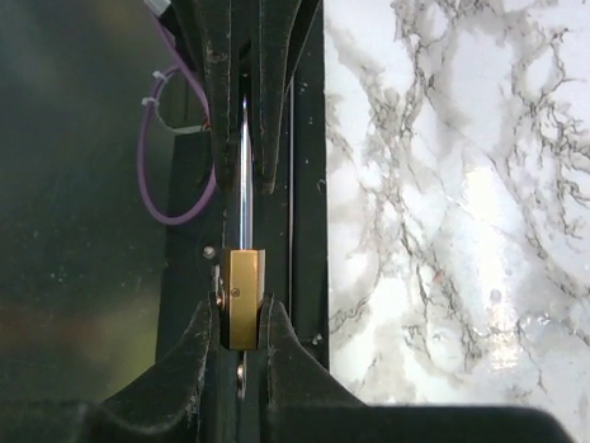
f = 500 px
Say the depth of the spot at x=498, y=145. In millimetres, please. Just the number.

443

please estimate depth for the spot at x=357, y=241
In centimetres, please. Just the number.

44.2

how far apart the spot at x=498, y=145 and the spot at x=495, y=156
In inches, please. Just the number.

0.4

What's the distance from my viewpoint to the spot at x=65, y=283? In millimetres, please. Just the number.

500

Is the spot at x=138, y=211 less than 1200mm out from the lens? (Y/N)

Y

